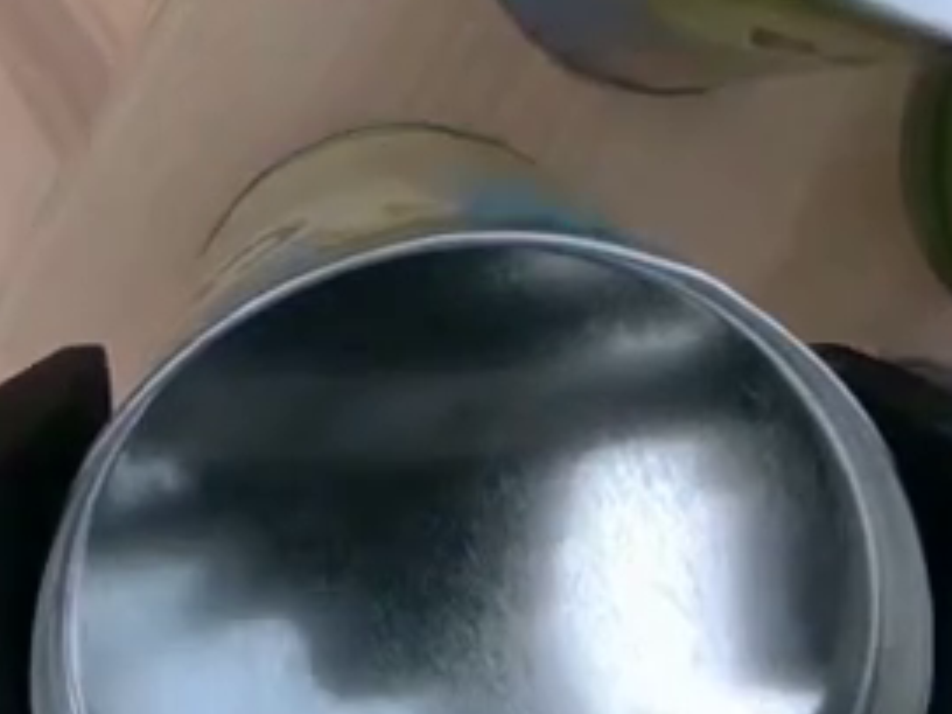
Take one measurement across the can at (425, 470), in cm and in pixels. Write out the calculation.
True size ~ 6.3 cm
Edge pixels: (85, 470), (890, 470)
Size in pixels = 890 - 85 = 805 px
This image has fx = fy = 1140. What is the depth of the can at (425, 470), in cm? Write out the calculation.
Distance = focal length * true size / size in pixels = 1140 * 6.3 / 805 = 8.9 cm
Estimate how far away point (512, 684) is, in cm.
9.1
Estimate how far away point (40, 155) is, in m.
0.34
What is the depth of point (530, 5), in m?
0.18
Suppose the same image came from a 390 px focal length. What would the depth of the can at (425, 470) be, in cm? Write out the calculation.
Distance = focal length * true size / size in pixels = 390 * 6.3 / 805 = 3.1 cm
